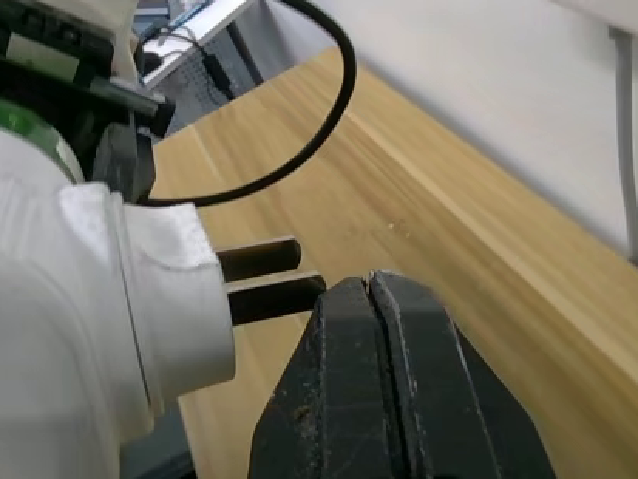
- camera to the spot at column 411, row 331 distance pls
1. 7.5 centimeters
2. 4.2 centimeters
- 1.
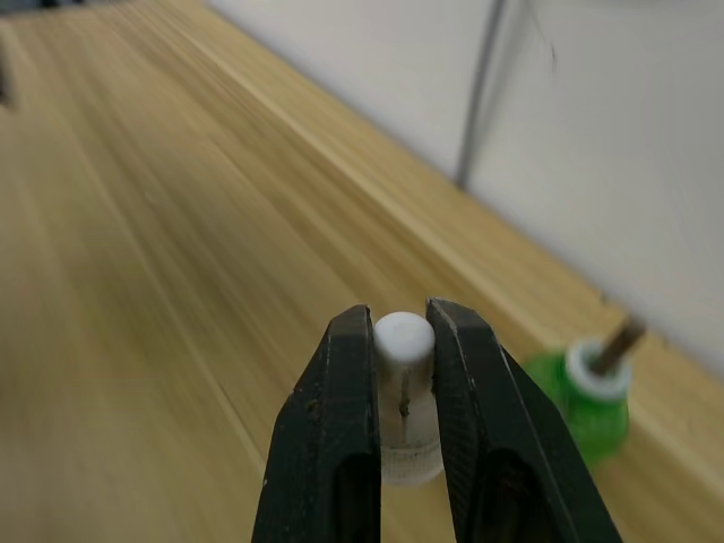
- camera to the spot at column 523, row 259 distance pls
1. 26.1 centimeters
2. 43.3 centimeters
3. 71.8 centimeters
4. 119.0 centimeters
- 1.
